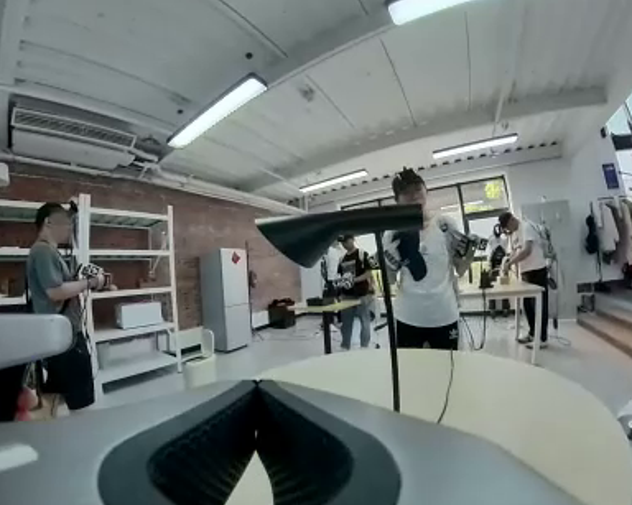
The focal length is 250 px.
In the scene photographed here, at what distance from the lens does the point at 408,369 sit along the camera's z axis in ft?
2.553

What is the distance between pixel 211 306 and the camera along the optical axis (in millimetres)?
3041

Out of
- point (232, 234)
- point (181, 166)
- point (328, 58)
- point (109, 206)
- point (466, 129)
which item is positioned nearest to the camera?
point (328, 58)

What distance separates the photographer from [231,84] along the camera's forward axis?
1838 millimetres

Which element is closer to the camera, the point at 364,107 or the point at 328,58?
the point at 328,58

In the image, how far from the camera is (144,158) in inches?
91.90

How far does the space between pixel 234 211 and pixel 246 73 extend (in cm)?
257.1

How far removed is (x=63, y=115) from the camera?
1.306m

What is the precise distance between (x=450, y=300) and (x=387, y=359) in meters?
0.673

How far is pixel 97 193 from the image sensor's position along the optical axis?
2127 millimetres

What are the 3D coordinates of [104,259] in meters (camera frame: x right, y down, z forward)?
(-2.271, 0.057, 2.089)

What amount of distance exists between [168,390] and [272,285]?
2.911 metres

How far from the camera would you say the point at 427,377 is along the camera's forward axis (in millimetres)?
699

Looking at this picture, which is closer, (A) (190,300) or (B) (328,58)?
(B) (328,58)

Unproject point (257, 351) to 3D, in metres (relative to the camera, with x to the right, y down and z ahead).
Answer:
(-0.715, 1.271, 2.981)

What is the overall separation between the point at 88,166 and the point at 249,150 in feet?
6.645

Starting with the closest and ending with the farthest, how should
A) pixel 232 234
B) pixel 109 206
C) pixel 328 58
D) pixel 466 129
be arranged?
pixel 328 58, pixel 109 206, pixel 466 129, pixel 232 234

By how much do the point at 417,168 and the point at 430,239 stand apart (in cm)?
354.0

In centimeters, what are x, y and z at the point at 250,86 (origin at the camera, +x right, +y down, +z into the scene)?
(-40.4, -116.6, 151.4)

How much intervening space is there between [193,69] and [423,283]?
221.1cm

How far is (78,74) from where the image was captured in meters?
1.125

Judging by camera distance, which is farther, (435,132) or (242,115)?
(435,132)

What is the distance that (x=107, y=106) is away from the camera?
1.535 m
